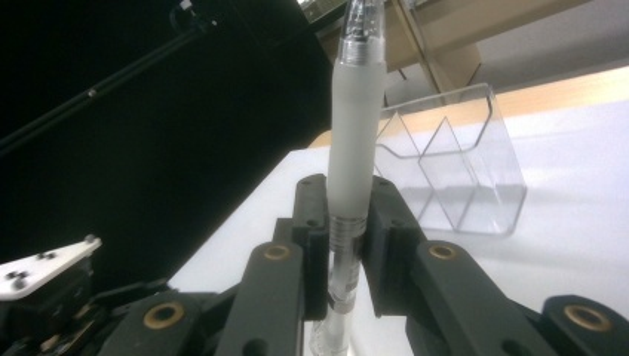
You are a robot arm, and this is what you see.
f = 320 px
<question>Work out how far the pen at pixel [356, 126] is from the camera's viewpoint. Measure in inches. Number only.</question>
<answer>2.9</answer>
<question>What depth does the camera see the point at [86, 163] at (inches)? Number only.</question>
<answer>44.0</answer>
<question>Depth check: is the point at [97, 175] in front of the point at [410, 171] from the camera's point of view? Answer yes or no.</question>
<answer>no</answer>
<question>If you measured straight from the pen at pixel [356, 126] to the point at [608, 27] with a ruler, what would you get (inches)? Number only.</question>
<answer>89.3</answer>
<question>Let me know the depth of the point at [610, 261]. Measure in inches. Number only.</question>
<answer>7.6</answer>
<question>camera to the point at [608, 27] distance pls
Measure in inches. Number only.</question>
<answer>63.9</answer>
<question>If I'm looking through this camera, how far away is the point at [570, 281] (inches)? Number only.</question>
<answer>7.8</answer>
